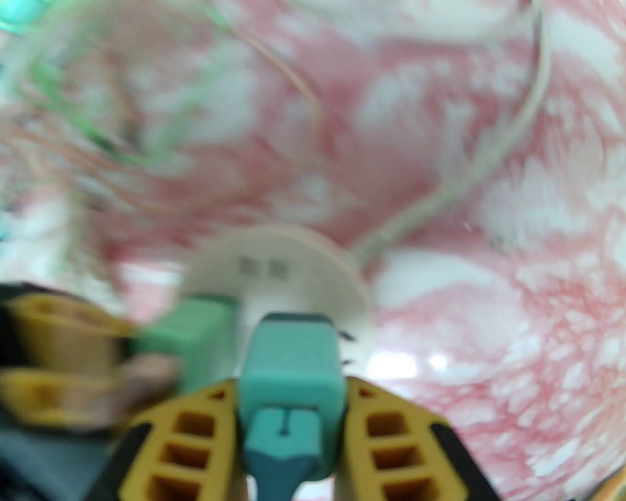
Depth-wise, of the blue-green plug at (293, 362) and the spot at (147, 121), the nearer is the blue-green plug at (293, 362).
The depth at the spot at (287, 347) is 83 mm.
The depth of the spot at (211, 96) is 162 mm.
The additional distance from the camera to the spot at (169, 64), beyond the spot at (491, 105), is 33 mm.
The depth of the spot at (534, 399) is 143 mm.
The straight-line distance between the spot at (416, 112) and the blue-green plug at (293, 362) is 128 mm.
The camera's distance to the spot at (416, 112) comes out to 142 mm.
